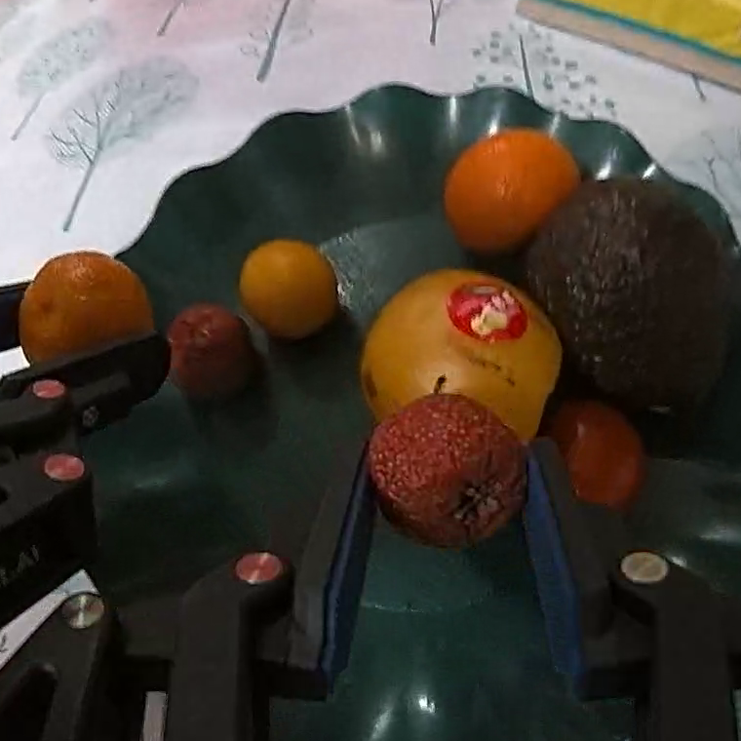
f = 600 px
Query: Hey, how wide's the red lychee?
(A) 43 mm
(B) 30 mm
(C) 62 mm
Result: (B)
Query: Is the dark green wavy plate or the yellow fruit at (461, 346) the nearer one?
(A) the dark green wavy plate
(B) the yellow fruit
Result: (B)
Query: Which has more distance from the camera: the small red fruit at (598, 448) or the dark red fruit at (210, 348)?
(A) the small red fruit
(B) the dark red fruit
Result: (B)
